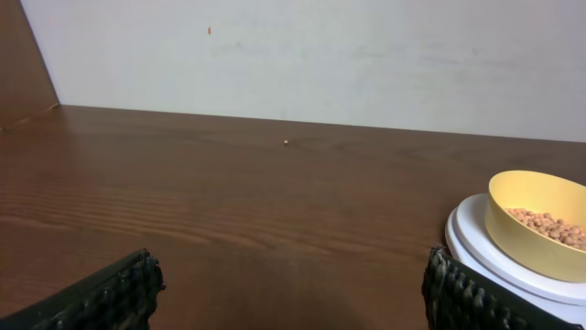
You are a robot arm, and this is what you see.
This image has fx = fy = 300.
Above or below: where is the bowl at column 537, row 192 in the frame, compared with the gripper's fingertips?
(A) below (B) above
B
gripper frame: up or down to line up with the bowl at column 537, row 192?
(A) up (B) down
B
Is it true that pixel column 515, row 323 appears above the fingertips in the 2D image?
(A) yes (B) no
B
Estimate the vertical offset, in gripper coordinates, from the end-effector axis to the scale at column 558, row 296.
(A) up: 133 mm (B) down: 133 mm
B
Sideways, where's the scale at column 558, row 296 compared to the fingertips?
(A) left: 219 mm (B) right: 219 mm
B
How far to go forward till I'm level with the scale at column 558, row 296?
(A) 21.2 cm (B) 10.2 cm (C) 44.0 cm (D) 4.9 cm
B
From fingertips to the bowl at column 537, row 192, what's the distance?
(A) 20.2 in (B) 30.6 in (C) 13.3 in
C
